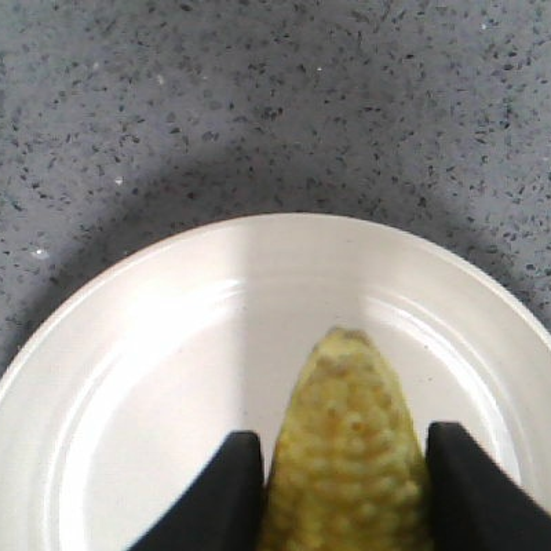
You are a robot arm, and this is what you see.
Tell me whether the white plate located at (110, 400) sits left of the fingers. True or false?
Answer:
True
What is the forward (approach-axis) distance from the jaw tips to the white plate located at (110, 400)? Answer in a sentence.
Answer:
The remaining forward travel before the fingers are even with the white plate located at (110, 400) is 0.090 meters.
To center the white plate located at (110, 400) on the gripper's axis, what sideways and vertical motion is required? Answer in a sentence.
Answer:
Aligning the claw with the white plate located at (110, 400) in the gripper frame takes 0.072 meters to the left and 0.039 meters down.
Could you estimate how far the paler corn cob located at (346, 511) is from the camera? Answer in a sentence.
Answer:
The z-distance from the camera to the paler corn cob located at (346, 511) is 0.097 meters.
